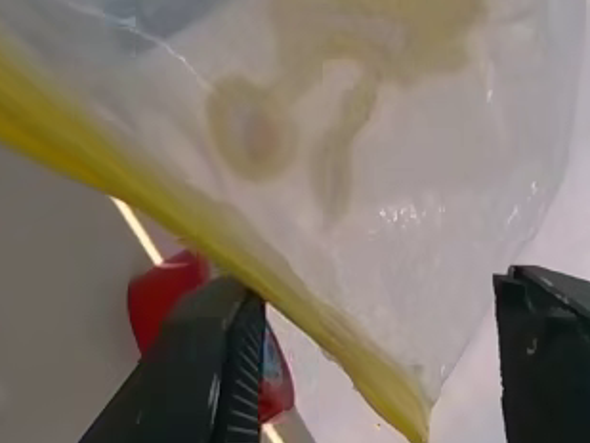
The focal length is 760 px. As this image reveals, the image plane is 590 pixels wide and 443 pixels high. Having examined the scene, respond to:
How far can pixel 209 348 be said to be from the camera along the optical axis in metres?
0.076

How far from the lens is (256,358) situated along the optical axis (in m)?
0.093

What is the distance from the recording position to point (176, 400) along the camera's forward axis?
0.227 feet

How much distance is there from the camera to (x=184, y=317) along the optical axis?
0.266 ft

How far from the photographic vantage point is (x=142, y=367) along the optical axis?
7.4 cm

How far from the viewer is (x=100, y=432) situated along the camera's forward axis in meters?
0.068

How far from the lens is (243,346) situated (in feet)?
0.275
